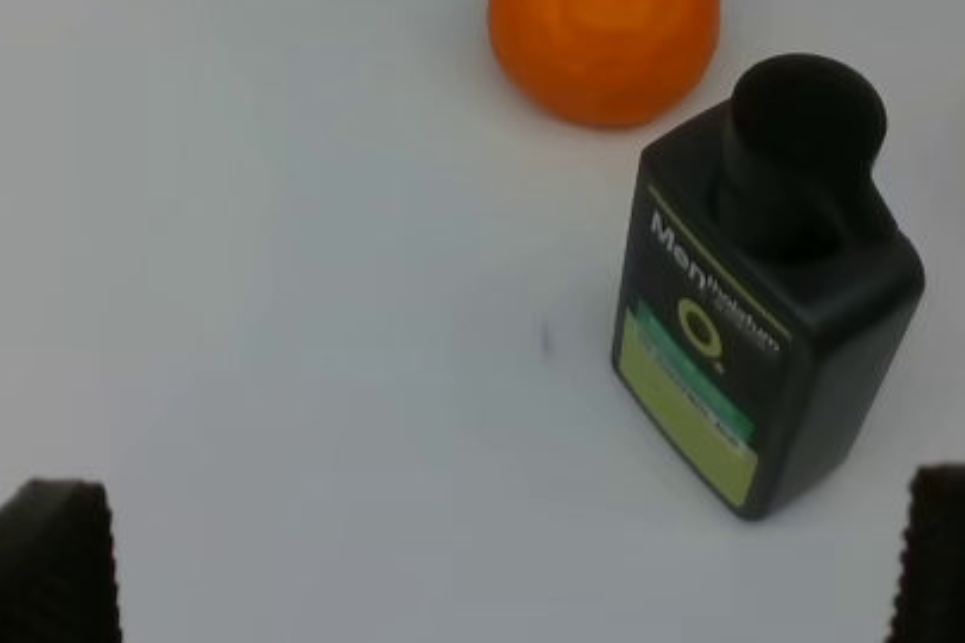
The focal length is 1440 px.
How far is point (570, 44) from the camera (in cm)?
43.7
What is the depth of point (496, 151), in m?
0.462
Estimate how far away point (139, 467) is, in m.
0.395
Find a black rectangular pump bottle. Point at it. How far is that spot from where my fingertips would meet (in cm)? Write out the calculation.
Where the fingertips would meet: at (505, 520), depth ≈ 12.4 cm
Black rectangular pump bottle: at (773, 277), depth ≈ 31.5 cm
Forward = object depth - fingertip depth = 31.5 - 12.4 = 19.1 cm
Right of the fingertips ≈ 6.4 cm
Down from the fingertips ≈ -0.6 cm
Straight-line distance = √(forward² + right² + down²) = √(19.1² + 6.4² + (-0.6)²) = 20.2 cm
